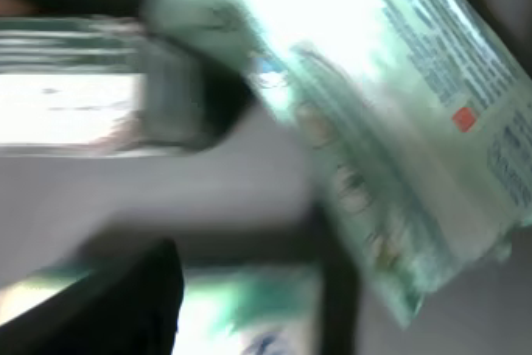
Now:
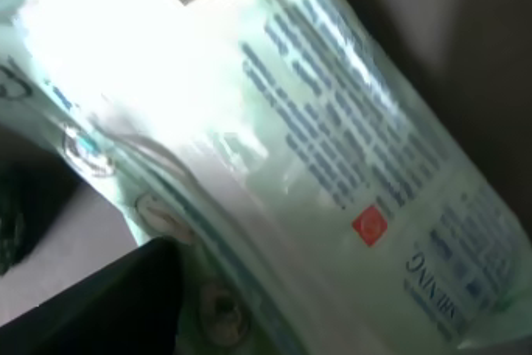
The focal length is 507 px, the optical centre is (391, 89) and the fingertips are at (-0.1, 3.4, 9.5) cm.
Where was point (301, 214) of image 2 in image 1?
[418, 108]
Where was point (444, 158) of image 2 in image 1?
[516, 77]
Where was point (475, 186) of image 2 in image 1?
out of view
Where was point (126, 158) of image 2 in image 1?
[296, 69]
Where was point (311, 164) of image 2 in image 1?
[426, 75]
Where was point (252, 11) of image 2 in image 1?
out of view
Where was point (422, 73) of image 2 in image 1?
[504, 31]
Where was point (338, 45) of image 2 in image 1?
out of view
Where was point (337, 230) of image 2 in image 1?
[442, 121]
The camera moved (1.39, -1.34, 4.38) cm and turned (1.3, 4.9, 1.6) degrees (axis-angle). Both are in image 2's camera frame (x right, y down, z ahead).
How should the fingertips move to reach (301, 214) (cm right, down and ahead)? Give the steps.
Match in image 1: (418, 108)
Lens distortion: small
With the camera's turn undone = (418, 108) rotated by (-1.3, -4.9, -1.6) degrees = (375, 119)
Shift in y = 119 − 214 = -95 px
Pixels from centre = 119 − 89 = 30 px
Depth = (focal length × move down − pixels from centre × move ahead) ÷ shift = (507 × (-1.34) − 30 × 4.38) ÷ (-95) = (-679.38 − 131.4) ÷ (-95) = -810.78 ÷ (-95) = 8.5 cm
Right of the camera = (x − centre x) × depth ÷ focal length = (301 − 391) × 8.5 ÷ 507 = -1.5 cm
Down from the camera = (y − centre y) × depth ÷ focal length = (214 − 89) × 8.5 ÷ 507 = 2.1 cm
From the fingertips = (right, down, depth) − fingertips = (-1.5, 2.1, 8.5) − (-0.1, 3.4, 9.5) = (-1.4, -1.3, -1.0) cm
Between the fingers? maybe
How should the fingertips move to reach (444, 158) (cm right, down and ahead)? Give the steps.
Match in image 1: (516, 77)
Lens distortion: small
With the camera's turn undone = (516, 77) rotated by (-1.3, -4.9, -1.6) degrees = (471, 86)
Shift in y = 86 − 158 = -72 px
Pixels from centre = 86 − 89 = -3 px
Depth = (focal length × move down − pixels from centre × move ahead) ÷ shift = (507 × (-1.34) − (-3) × 4.38) ÷ (-72) = (-679.38 − (-13.14)) ÷ (-72) = -666.24 ÷ (-72) = 9.3 cm
Right of the camera = (x − centre x) × depth ÷ focal length = (444 − 391) × 9.3 ÷ 507 = 1.0 cm
Down from the camera = (y − centre y) × depth ÷ focal length = (158 − 89) × 9.3 ÷ 507 = 1.3 cm
From the fingertips = (right, down, depth) − fingertips = (1.0, 1.3, 9.3) − (-0.1, 3.4, 9.5) = (1.1, -2.1, -0.2) cm
Between the fingers? no
